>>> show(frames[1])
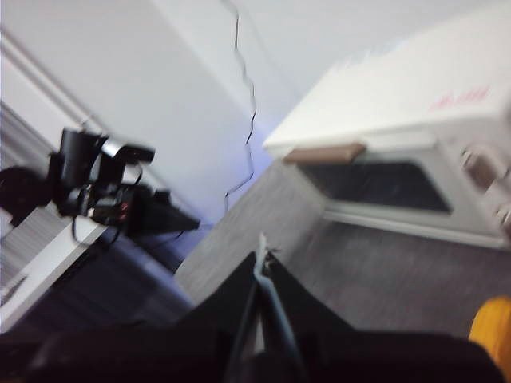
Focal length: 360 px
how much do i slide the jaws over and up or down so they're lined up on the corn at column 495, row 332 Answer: Right by 20 cm, down by 15 cm.
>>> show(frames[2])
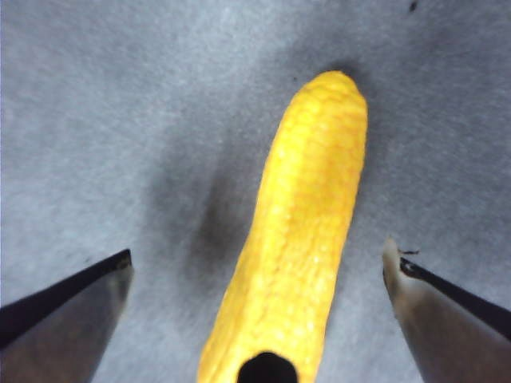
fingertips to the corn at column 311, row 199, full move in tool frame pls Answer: Right by 2 cm, up by 3 cm, back by 1 cm.
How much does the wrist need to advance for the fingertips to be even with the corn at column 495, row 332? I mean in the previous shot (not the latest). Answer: 13 cm.
